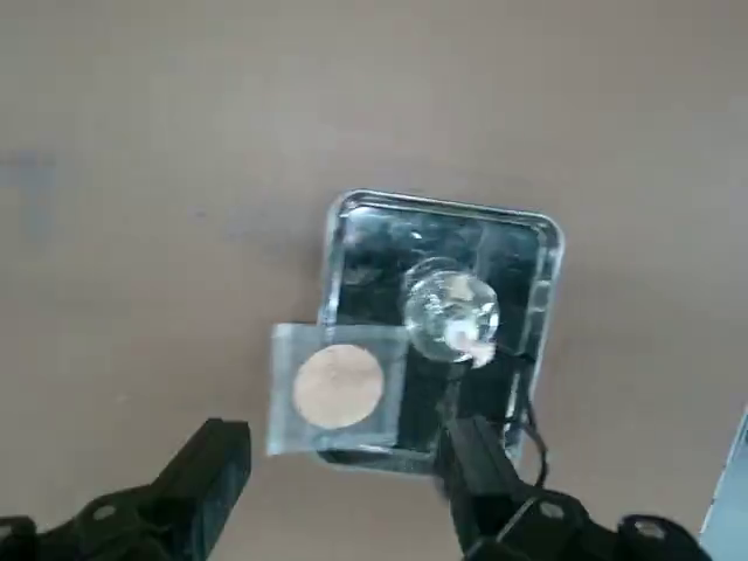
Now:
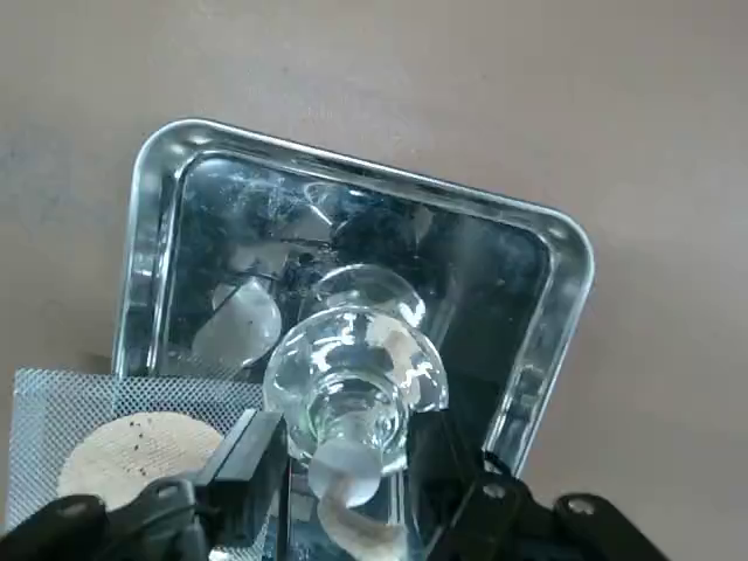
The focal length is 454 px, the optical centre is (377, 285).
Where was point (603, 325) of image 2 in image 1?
[575, 272]
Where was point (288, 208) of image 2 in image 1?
[401, 228]
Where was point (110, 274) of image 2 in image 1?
[308, 274]
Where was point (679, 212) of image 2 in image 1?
[605, 207]
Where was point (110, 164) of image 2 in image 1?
[307, 216]
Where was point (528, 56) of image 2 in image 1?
[516, 139]
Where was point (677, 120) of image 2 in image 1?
[596, 161]
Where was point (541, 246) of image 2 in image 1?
[535, 233]
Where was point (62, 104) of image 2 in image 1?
[283, 189]
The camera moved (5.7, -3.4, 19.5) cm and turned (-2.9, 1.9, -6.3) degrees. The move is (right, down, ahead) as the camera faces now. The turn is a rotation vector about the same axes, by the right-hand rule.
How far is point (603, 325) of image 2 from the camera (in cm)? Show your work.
In image 1: (575, 272)
Lens distortion: small
With the camera's turn undone = (575, 272) rotated by (2.9, -1.9, 6.3) degrees = (559, 270)
Disparity in y = 270 - 325 = -55 px
Pixels from centre = 270 - 285 = -15 px
Depth = (focal length * move down - pixels from centre * move ahead) / disparity = (454 * (-3.4) - (-15) * 19.5) / (-55) = (-1543.6 - (-292.5)) / (-55) = -1251.1 / (-55) = 22.7 cm
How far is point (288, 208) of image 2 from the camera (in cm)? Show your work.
In image 1: (401, 228)
Lens distortion: small
With the camera's turn undone = (401, 228) rotated by (2.9, -1.9, 6.3) degrees = (393, 207)
Disparity in x = 393 - 288 = 105 px
Pixels from centre = 393 - 377 = 16 px
Depth = (focal length * move right - pixels from centre * move ahead) / disparity = (454 * 5.7 - 16 * 19.5) / 105 = (2587.8 - 312) / 105 = 2275.8 / 105 = 21.7 cm
